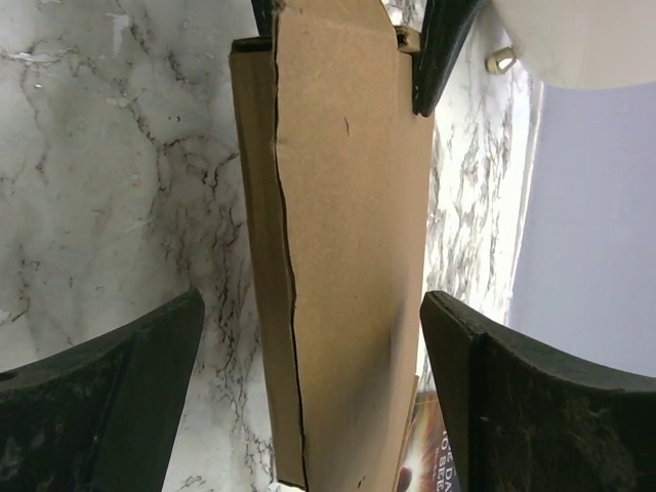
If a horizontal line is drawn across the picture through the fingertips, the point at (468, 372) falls below it.
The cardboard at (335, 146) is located 3.1 in from the end effector's fingertips.
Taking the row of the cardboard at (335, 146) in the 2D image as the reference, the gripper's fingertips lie below it.
